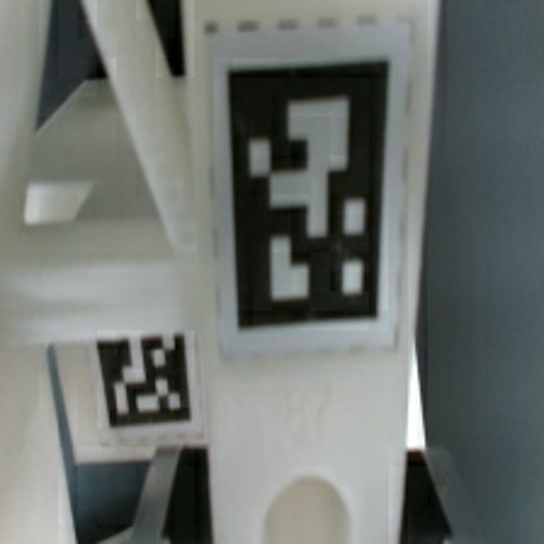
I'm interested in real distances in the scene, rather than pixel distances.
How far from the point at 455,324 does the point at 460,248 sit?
26 millimetres

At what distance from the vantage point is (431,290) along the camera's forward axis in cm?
20.2

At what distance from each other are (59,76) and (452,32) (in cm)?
17.2

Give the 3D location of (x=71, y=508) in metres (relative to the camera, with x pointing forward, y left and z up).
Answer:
(0.236, 0.125, -0.083)

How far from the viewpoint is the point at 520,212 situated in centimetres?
19.3

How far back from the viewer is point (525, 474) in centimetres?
24.0

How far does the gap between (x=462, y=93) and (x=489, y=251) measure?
5.2 cm

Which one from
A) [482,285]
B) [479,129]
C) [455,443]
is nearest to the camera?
[479,129]

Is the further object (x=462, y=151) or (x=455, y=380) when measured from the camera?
(x=455, y=380)

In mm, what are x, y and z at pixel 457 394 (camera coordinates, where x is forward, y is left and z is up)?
(221, -105, -41)

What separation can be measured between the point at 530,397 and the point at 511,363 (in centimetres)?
2.1

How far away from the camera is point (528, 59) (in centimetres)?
17.3

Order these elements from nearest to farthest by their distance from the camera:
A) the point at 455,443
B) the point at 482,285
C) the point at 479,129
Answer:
the point at 479,129 < the point at 482,285 < the point at 455,443

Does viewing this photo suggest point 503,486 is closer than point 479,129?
No

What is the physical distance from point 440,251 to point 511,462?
0.103 m

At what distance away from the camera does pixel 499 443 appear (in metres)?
0.233

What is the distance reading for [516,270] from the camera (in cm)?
20.1

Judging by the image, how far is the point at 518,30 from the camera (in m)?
0.169

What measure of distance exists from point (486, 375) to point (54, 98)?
0.774 ft

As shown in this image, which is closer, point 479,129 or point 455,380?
point 479,129

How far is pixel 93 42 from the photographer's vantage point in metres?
0.165

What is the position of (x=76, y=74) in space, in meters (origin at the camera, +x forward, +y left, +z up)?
(0.169, 0.087, 0.048)

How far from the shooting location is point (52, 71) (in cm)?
16.8
